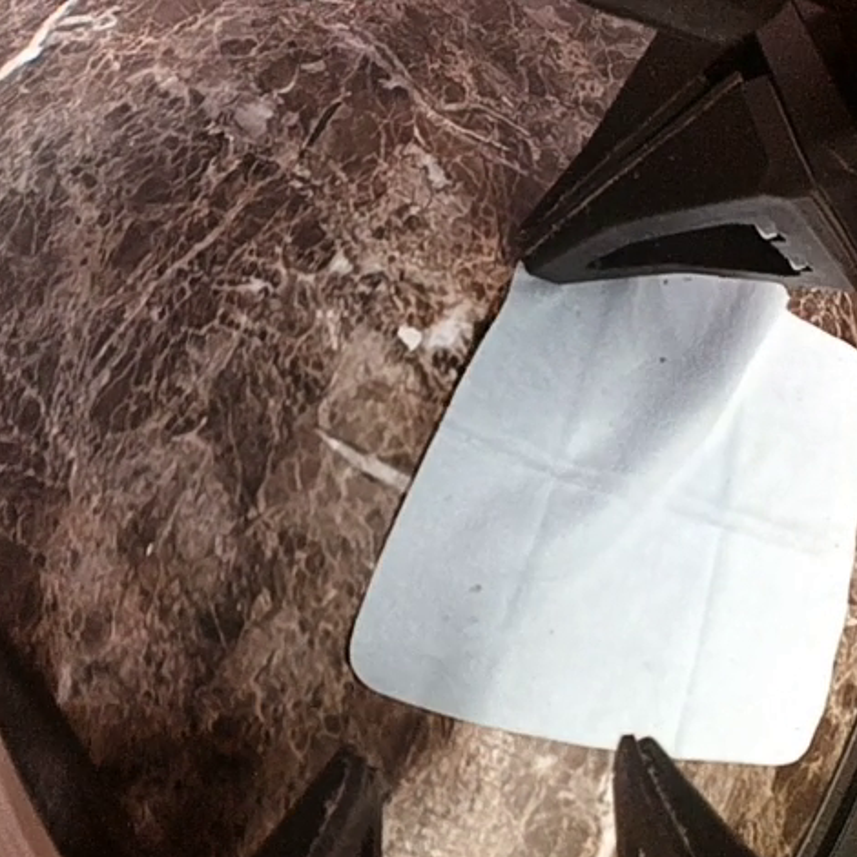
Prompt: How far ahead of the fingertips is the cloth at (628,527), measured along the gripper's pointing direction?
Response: 0.07 meters.

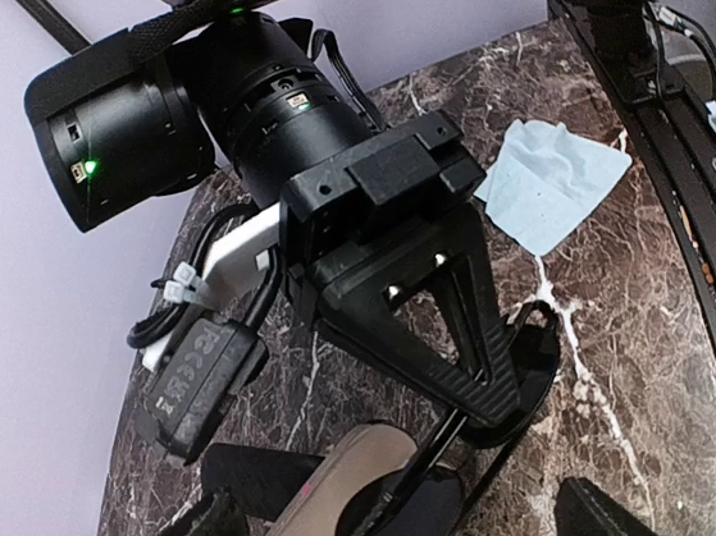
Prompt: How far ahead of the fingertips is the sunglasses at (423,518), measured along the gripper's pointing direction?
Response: 0.04 meters.

